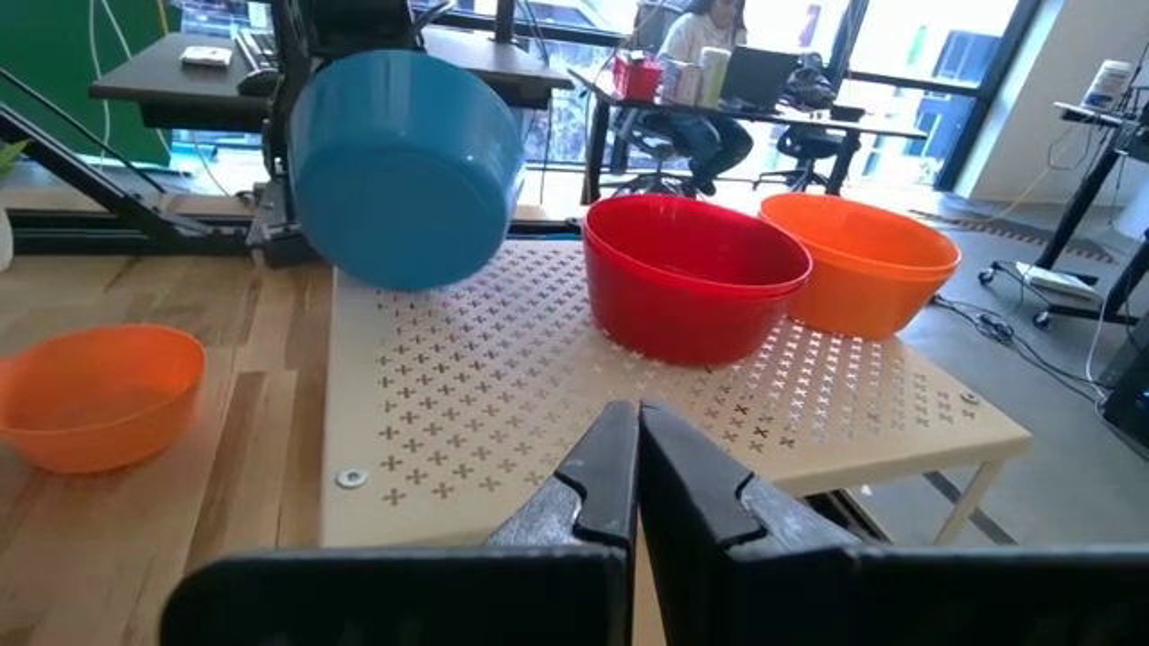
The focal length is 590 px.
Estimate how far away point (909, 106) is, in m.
4.208
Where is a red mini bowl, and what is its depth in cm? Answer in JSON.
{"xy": [720, 296], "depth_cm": 24.9}
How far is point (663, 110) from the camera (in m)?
2.301
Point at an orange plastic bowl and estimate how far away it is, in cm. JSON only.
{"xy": [101, 386], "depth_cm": 40.8}
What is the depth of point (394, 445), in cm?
21.0
